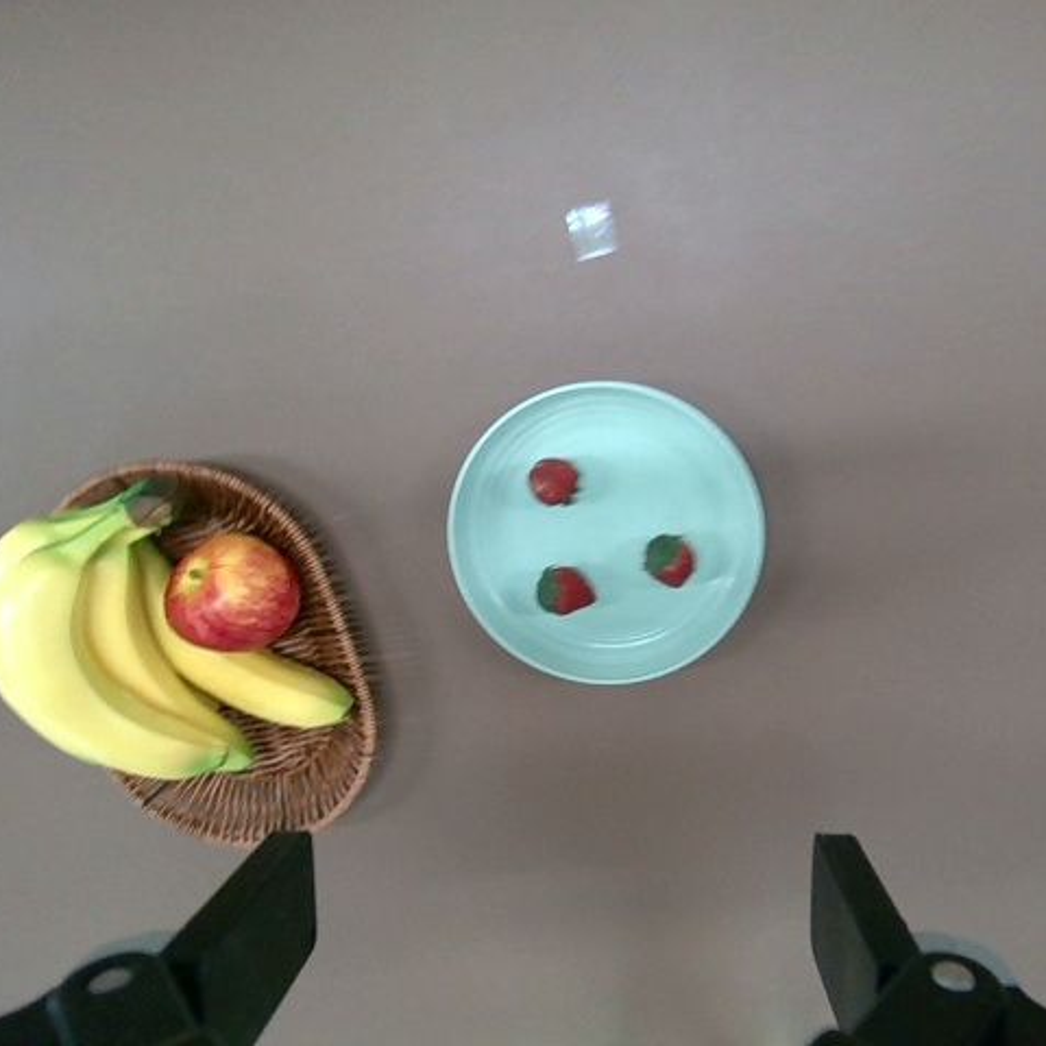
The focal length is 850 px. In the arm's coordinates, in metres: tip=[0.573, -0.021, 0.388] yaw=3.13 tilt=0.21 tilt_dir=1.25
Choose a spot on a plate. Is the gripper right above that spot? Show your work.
Plate: at (663, 469)
Going straight down, the gripper lands at: (640, 456)
Error right in the picture ≈ 0.014 m
Error up in the picture ≈ -0.008 m
Picture right, in the arm's axes = (cos(yaw), sin(yaw)) = (cos(3.13), sin(3.13)) = (-1.000, 0.012)
Picture up, in the arm's axes = (-sin(yaw), cos(yaw)) = (-0.012, -1.000)
Move = error right · picture right + error up · picture up = 0.014 · (-1.000, 0.012) + (-0.008) · (-0.012, -1.000) = (-0.014, 0.008) m
New position = tip + move = (0.573, -0.021) + (-0.014, 0.008) = (0.559, -0.013) m
Distance to move = √((-0.014)² + 0.008²) = 0.016 m
Lined up (within 0.02 m)? 0.016 < 0.02, so yes
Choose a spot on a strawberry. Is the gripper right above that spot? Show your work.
Strawberry: at (561, 593)
Going straight down, the gripper lands at: (640, 456)
Error right in the picture ≈ -0.051 m
Error up in the picture ≈ -0.082 m
Picture right, in the arm's axes = (cos(yaw), sin(yaw)) = (cos(3.13), sin(3.13)) = (-1.000, 0.012)
Picture up, in the arm's axes = (-sin(yaw), cos(yaw)) = (-0.012, -1.000)
Move = error right · picture right + error up · picture up = -0.051 · (-1.000, 0.012) + (-0.082) · (-0.012, -1.000) = (0.052, 0.081) m
New position = tip + move = (0.573, -0.021) + (0.052, 0.081) = (0.625, 0.060) m
Distance to move = √(0.052² + 0.081²) = 0.096 m
Lined up (within 0.02 m)? 0.096 ≥ 0.02, so no
